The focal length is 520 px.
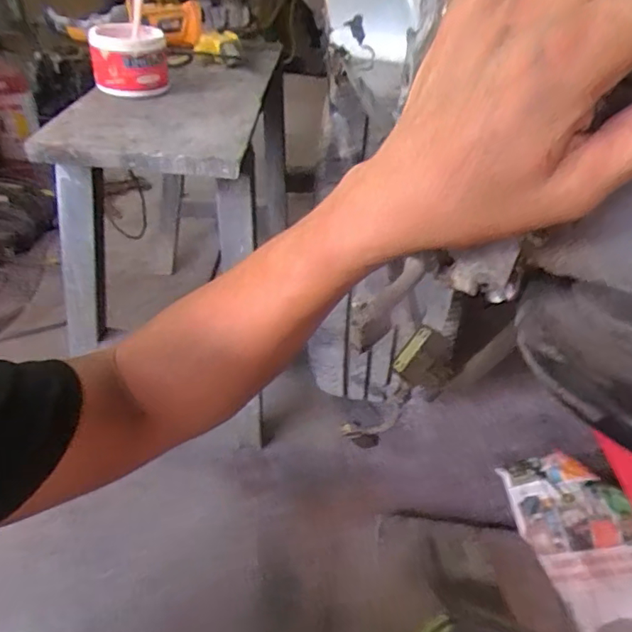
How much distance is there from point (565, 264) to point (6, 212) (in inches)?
63.78

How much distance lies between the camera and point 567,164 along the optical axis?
0.183m

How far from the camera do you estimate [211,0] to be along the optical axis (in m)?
1.025

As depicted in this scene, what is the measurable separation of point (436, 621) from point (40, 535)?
0.658 m

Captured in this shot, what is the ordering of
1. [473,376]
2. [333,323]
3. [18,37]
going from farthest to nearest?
[18,37] → [333,323] → [473,376]

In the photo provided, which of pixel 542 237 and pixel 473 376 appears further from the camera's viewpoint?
pixel 473 376

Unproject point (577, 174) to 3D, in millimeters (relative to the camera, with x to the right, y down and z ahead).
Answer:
(92, -50, 184)

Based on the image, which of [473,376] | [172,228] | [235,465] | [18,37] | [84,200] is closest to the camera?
[473,376]

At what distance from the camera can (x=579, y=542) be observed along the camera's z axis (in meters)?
0.839

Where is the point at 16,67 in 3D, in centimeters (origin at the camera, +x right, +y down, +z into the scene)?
(-95.1, -79.1, 165.9)

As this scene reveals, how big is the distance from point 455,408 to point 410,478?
0.664ft

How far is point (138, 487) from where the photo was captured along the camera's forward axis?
3.119ft

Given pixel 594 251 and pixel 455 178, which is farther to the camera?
pixel 594 251

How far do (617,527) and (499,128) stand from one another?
0.897m

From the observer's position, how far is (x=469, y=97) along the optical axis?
0.188 metres

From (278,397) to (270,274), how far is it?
927mm

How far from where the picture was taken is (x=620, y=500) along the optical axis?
86.4cm

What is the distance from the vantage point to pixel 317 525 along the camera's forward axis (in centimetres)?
91.8

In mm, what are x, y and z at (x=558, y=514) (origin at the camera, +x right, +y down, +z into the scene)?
(397, 325, 855)

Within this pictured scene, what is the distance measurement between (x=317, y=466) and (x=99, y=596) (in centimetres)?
42.8

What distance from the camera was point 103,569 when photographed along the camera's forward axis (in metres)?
0.845

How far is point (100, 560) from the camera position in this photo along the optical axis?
855 millimetres

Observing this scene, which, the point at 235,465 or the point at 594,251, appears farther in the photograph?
the point at 235,465
